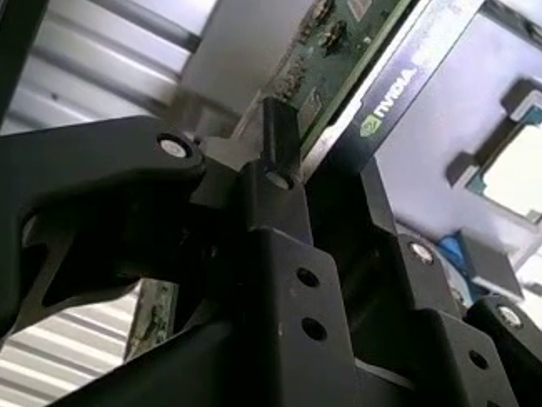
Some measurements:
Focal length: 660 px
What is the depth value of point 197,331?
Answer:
8.4 centimeters.
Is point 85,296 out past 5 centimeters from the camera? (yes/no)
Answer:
Yes.
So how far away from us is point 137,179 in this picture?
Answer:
9.8 centimeters.
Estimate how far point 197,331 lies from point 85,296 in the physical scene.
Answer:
2.7 centimeters.
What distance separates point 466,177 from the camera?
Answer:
32.9 centimeters.
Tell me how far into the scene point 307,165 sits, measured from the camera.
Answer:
13.3 centimeters.
